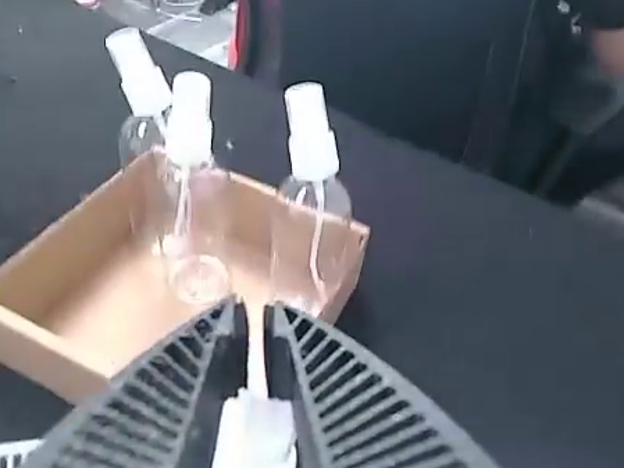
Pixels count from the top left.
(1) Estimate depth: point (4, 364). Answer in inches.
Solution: Roughly 12.8 in
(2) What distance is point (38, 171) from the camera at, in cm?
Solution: Roughly 42.9 cm
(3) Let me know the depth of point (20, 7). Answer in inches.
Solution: Roughly 22.1 in
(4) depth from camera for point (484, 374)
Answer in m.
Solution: Roughly 0.344 m
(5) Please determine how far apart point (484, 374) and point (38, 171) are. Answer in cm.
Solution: Roughly 31.6 cm
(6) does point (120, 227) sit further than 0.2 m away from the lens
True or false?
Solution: True
